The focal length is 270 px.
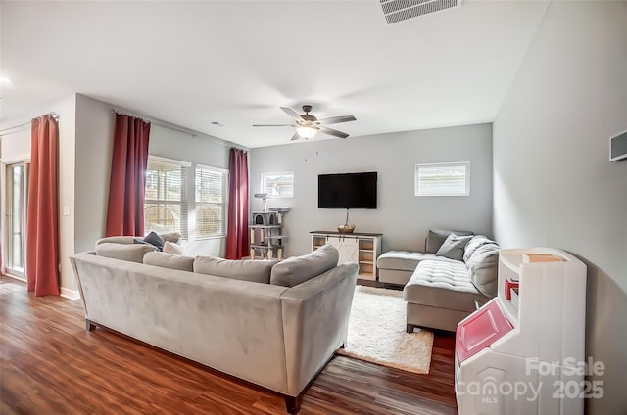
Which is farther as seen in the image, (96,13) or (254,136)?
(254,136)

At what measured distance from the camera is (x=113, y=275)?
7.68 ft

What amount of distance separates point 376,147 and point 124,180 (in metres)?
4.20

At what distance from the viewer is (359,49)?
242cm

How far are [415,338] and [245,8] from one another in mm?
3056

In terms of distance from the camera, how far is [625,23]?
1.10 meters

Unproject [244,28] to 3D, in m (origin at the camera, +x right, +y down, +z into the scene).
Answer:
(-0.54, -1.41, 2.16)

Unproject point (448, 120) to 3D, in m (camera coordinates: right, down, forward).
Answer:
(2.15, -1.39, 4.39)

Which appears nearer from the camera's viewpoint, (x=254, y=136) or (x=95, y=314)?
(x=95, y=314)

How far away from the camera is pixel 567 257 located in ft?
4.44

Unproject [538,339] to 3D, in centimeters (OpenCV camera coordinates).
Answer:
(105, 61, 128)

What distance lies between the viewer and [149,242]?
3258 mm

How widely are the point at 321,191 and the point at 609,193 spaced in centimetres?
462

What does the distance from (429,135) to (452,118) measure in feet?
1.92

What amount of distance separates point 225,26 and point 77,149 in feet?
9.02

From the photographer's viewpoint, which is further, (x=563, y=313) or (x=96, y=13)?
(x=96, y=13)

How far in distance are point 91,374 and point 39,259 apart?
2.62 metres

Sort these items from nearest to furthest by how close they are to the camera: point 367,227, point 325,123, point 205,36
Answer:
point 205,36
point 325,123
point 367,227

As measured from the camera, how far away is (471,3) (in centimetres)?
189

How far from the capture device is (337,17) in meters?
2.02

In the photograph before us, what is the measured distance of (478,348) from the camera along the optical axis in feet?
4.89

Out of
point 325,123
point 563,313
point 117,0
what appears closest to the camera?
point 563,313

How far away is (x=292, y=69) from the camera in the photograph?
2.76m
